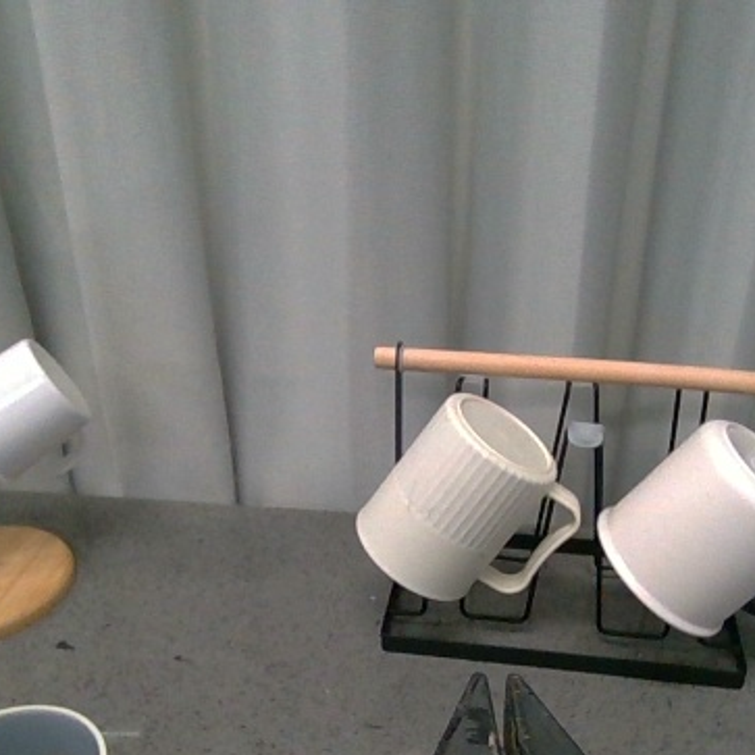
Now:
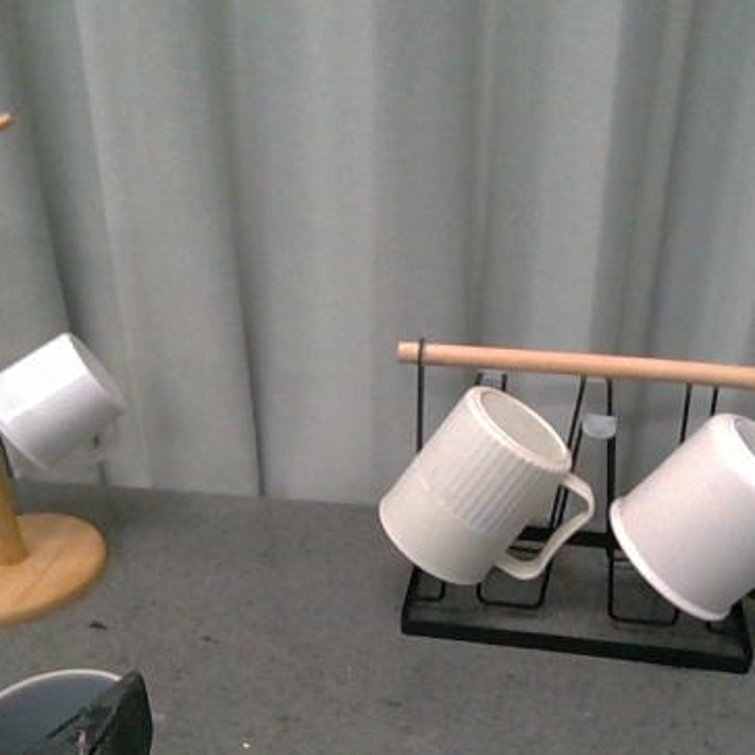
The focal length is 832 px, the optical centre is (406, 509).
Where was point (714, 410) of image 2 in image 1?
[705, 414]
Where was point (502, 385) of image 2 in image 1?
[484, 391]
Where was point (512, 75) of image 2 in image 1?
[491, 65]
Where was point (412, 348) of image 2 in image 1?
[389, 353]
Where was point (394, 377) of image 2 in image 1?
[371, 381]
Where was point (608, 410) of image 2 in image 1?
[595, 415]
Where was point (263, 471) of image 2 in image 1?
[238, 478]
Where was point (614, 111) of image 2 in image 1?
[598, 102]
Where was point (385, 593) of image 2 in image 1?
[365, 607]
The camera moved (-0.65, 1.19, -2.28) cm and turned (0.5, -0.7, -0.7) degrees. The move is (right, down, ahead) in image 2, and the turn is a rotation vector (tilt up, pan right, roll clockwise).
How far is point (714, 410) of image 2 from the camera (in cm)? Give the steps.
Same point in image 1: (705, 414)
Lens distortion: small
Corrected for the turn = (705, 414) rotated by (-0.5, 0.7, 0.7) degrees = (717, 425)
Parallax in y = 425 − 410 = 15 px
Pixels from centre = 425 − 509 = -84 px
Depth = (focal length × move down − pixels from centre × move ahead) ÷ parallax = (832 × 1.19 − (-84) × (-2.28)) ÷ 15 = (990.08 − 191.52) ÷ 15 = 798.56 ÷ 15 = 53.2 cm
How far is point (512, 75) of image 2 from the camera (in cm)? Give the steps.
Same point in image 1: (491, 65)
Lens distortion: small
Corrected for the turn = (491, 65) rotated by (-0.5, 0.7, 0.7) degrees = (506, 75)
Parallax in x = 506 − 512 = -6 px, too small to triangulate
Depth by eye ≈ 53.4 cm
